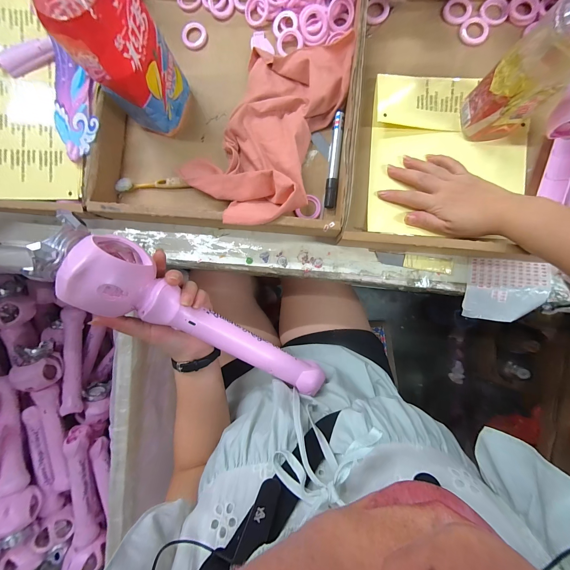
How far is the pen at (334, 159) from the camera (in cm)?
36.4
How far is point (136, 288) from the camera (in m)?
0.28
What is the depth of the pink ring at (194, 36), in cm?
38.8
